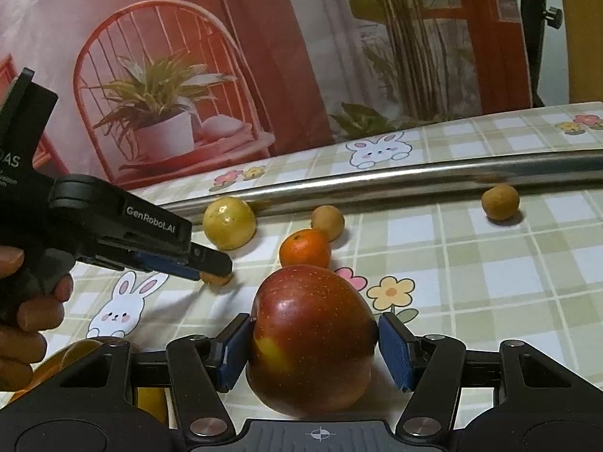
the yellow fruit seen at (229, 219) - width (cm):
4.7
the yellow fruit seen at (229, 219) distance to camera (cm):
31.3
depth at the red apple (cm):
11.6
